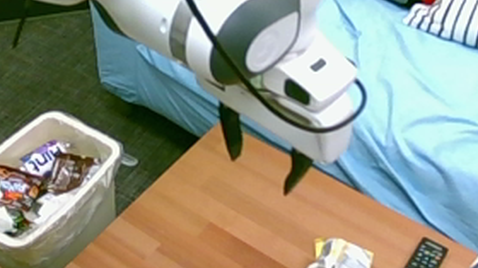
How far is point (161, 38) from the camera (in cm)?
59.1
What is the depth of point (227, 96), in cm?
77.5
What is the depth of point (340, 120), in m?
0.674
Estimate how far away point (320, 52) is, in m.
0.668
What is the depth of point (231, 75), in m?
0.576
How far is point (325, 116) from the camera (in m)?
0.659
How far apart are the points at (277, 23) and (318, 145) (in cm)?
17.8
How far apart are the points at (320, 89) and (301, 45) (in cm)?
4.8
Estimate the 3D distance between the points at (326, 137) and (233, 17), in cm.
19.5
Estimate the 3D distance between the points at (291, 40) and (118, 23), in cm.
16.0
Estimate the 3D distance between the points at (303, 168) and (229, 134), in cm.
10.6
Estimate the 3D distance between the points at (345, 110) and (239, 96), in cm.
13.0
